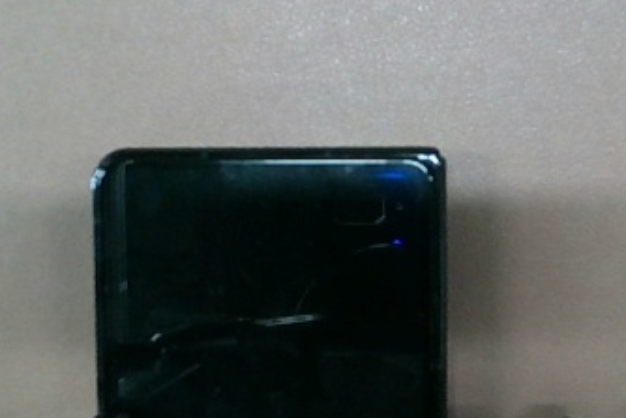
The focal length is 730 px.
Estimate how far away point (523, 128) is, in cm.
15.3
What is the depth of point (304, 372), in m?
0.14
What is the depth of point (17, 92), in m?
0.15
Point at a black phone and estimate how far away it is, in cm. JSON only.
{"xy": [272, 278], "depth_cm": 14.2}
